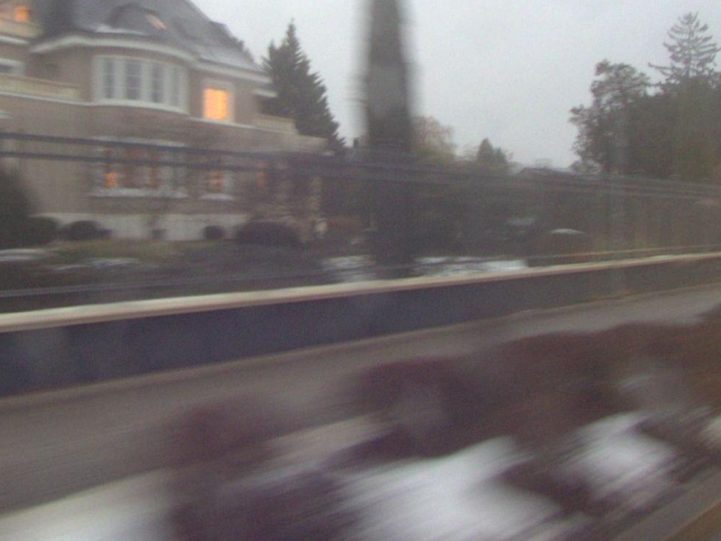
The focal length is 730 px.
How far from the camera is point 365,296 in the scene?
825 centimetres

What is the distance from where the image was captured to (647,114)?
3623 cm

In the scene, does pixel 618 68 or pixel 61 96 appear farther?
pixel 618 68

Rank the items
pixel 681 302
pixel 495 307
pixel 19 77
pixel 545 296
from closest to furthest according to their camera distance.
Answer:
pixel 495 307 → pixel 545 296 → pixel 681 302 → pixel 19 77

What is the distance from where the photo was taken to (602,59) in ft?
128

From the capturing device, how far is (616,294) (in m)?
13.3

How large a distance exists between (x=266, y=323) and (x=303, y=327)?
0.48 m

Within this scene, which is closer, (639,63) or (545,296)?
(545,296)

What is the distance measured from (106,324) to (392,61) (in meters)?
6.28

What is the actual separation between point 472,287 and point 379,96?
296 centimetres

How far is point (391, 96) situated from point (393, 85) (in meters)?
0.15

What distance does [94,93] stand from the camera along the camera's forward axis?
2666 centimetres

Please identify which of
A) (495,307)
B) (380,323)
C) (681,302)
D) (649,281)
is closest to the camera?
(380,323)

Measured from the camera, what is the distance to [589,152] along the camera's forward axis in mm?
37806

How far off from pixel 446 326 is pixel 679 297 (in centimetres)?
579

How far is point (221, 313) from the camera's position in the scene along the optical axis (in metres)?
6.71

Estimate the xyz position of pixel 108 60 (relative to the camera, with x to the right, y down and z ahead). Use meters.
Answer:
(-9.79, -7.84, 26.88)

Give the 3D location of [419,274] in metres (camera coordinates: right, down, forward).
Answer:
(0.84, 0.05, 10.84)

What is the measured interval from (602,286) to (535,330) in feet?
14.8

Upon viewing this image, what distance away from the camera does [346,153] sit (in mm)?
8056

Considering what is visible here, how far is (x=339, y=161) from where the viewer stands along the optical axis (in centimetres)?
797

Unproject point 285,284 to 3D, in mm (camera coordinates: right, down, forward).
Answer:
(-916, 168, 8753)

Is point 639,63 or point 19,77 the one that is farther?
point 639,63
